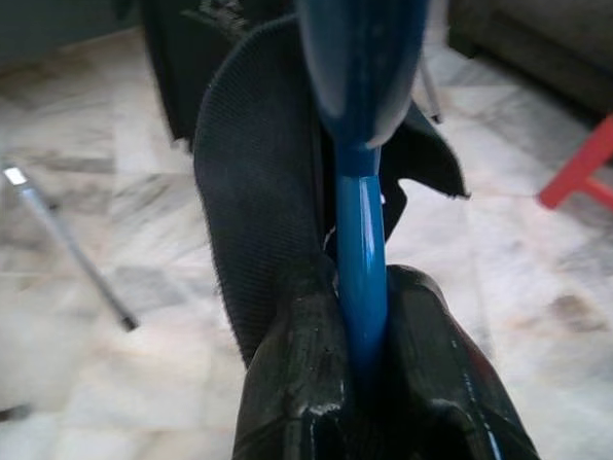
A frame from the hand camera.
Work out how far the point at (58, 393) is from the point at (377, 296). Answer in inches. 38.9 in.
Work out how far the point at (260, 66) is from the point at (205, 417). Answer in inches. 33.4 in.
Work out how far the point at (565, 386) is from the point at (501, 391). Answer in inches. 38.3 in.
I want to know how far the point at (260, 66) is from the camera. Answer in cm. 11.0 cm.
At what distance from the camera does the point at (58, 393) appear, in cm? 85.1 cm.
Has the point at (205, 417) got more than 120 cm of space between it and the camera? No.
